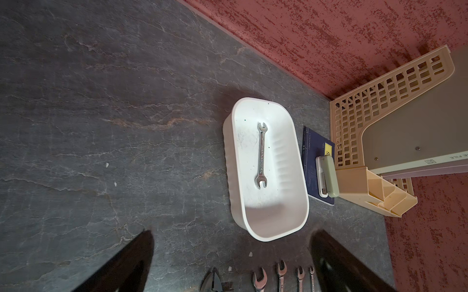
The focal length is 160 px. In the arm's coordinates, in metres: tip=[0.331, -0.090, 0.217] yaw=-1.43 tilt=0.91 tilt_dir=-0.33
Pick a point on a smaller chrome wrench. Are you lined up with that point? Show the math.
Smaller chrome wrench: pixel (260, 177)
Spot straight below the gripper: (168, 214)
Error right in the image ≈ 0.188 m
Error up in the image ≈ 0.065 m
Image right, in the arm's axes = (cos(yaw), sin(yaw)) = (cos(-1.43), sin(-1.43)) = (0.140, -0.990)
Image up, in the arm's axes = (-sin(yaw), cos(yaw)) = (0.990, 0.140)
Move = error right · image right + error up · image up = 0.188 · (0.140, -0.990) + 0.065 · (0.990, 0.140) = (0.091, -0.177) m
Target = tip + move = (0.331, -0.090) + (0.091, -0.177) = (0.422, -0.267) m
Distance to move = √(0.091² + (-0.177)²) = 0.199 m
Lined up (within 0.02 m)? 0.199 ≥ 0.02, so no
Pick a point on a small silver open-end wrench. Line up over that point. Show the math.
Small silver open-end wrench: pixel (281, 272)
Spot straight below the gripper: (168, 214)
Error right in the image ≈ 0.235 m
Error up in the image ≈ -0.113 m
Image right, in the arm's axes = (cos(yaw), sin(yaw)) = (cos(-1.43), sin(-1.43)) = (0.140, -0.990)
Image up, in the arm's axes = (-sin(yaw), cos(yaw)) = (0.990, 0.140)
Move = error right · image right + error up · image up = 0.235 · (0.140, -0.990) + (-0.113) · (0.990, 0.140) = (-0.079, -0.248) m
Target = tip + move = (0.331, -0.090) + (-0.079, -0.248) = (0.252, -0.338) m
Distance to move = √((-0.079)² + (-0.248)²) = 0.260 m
Already lined up (within 0.02 m)? 0.260 ≥ 0.02, so no
